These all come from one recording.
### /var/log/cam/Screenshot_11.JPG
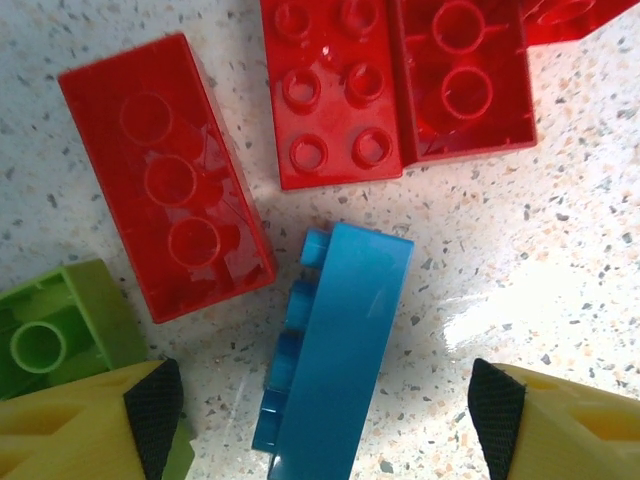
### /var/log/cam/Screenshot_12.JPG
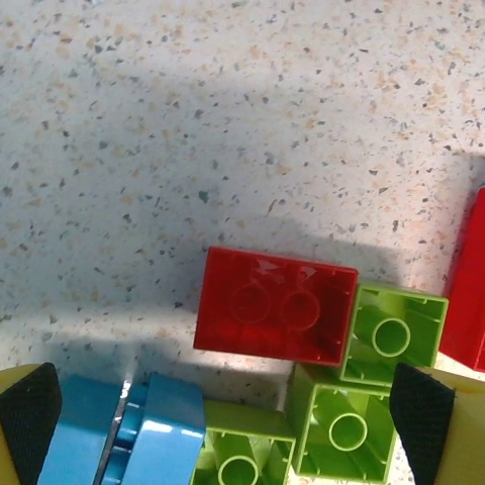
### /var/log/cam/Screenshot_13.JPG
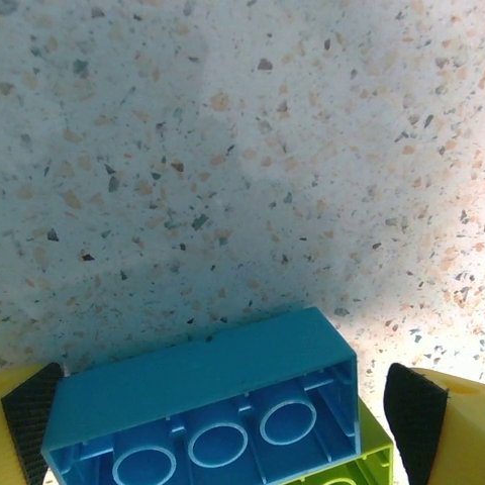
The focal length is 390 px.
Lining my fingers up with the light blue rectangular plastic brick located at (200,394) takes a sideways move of 0.2 inches left.
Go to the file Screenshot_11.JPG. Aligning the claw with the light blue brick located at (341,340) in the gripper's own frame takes 0.1 inches right and 0.5 inches up.
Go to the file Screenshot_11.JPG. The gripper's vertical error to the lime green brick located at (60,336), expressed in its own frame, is 0.3 inches up.
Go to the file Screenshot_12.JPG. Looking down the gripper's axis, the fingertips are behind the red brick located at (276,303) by 1.4 inches.
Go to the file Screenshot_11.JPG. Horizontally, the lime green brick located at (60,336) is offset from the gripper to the left.
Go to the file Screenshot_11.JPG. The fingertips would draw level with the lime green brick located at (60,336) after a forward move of 0.2 inches.
